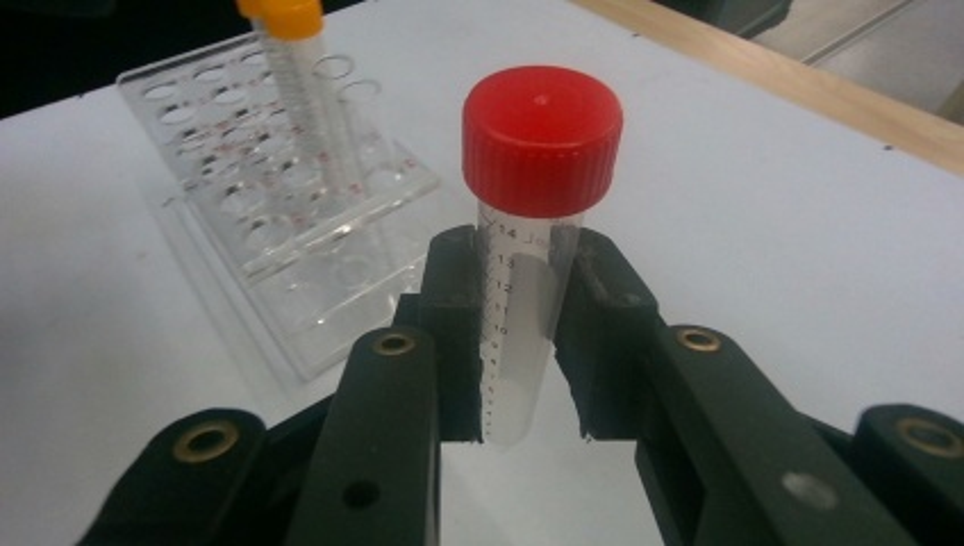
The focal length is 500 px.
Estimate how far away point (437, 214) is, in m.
0.277
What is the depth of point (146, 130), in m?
0.215
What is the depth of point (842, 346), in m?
0.222
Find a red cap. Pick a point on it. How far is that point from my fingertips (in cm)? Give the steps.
Where the fingertips would meet: pixel (520, 301), depth: about 11.2 cm
Red cap: pixel (539, 112), depth: about 5.3 cm
Ahead = object depth - fingertip depth = 5.3 - 11.2 = -5.9 cm
Right of the fingertips: about -0.3 cm
Down from the fingertips: about -2.4 cm
Total distance = sqrt(ahead^2 + right^2 + down^2) = sqrt((-5.9)^2 + (-0.3)^2 + (-2.4)^2) = 6.4 cm
